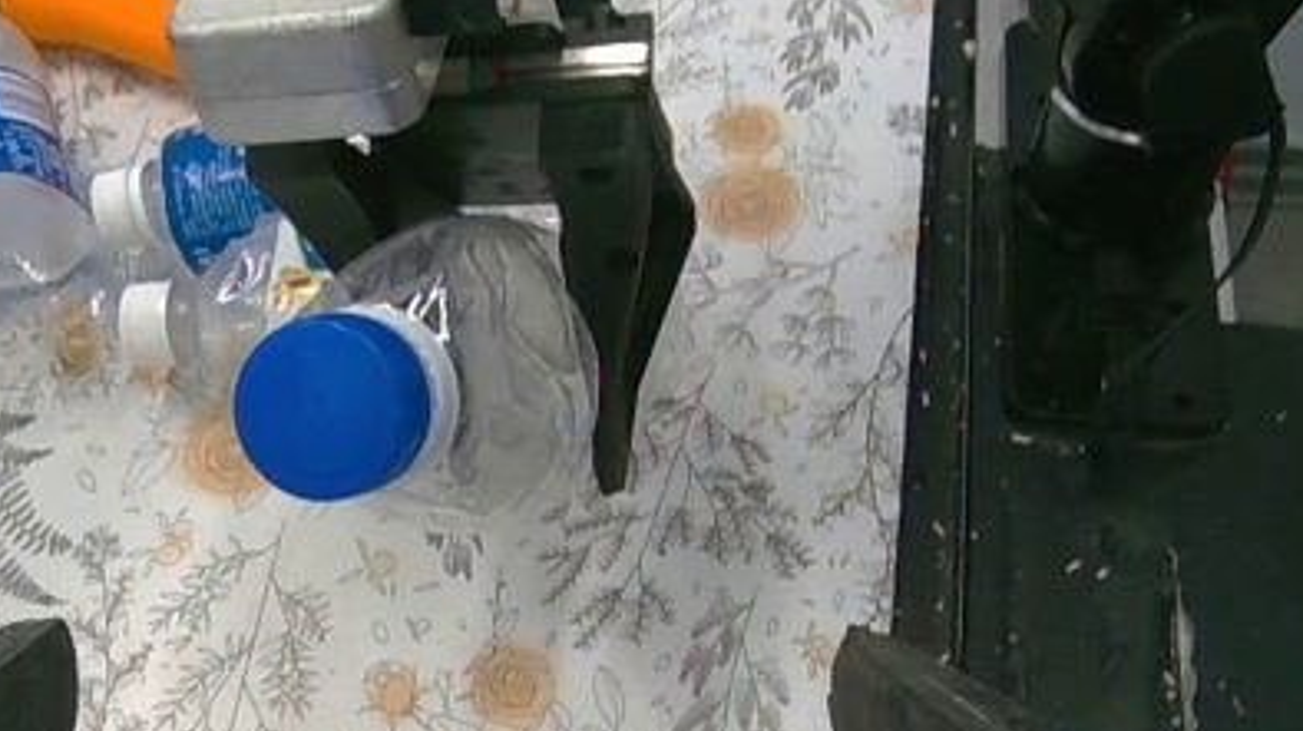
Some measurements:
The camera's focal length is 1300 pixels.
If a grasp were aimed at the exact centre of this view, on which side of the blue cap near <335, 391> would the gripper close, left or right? right
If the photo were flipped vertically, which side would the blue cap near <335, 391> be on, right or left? left
